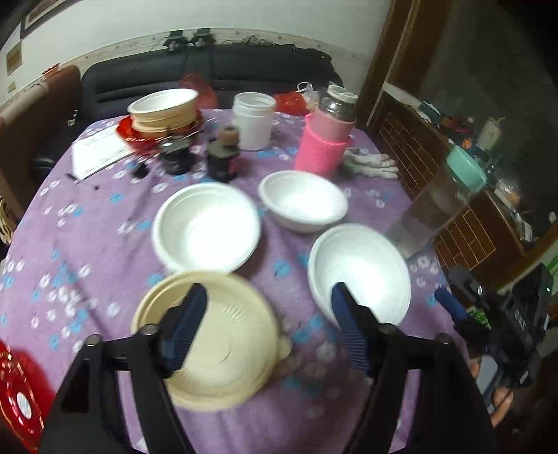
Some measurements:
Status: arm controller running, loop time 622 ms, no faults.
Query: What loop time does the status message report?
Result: 622 ms
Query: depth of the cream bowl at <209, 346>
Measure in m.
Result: Roughly 0.208 m.
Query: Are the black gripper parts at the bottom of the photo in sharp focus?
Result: No, they look blurry
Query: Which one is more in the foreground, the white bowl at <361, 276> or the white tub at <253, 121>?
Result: Pretty sure it's the white bowl.
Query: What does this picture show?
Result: A table with a purple flowered cloth holds white and cream bowls or plates, jars and other containers, with dark gripper parts in the foreground and a dark padded seat behind.
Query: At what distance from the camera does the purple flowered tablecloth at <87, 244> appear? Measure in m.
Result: About 0.243 m from the camera.
